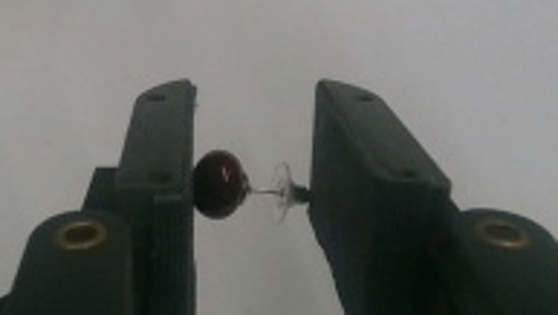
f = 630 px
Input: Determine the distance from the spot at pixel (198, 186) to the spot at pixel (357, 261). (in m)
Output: 0.024 m
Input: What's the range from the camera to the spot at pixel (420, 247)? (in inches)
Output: 3.1 in
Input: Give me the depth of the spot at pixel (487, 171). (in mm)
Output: 202 mm
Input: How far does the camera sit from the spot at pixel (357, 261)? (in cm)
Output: 8.4 cm
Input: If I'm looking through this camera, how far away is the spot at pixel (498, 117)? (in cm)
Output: 20.9 cm
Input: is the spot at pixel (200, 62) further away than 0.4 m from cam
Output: Nope
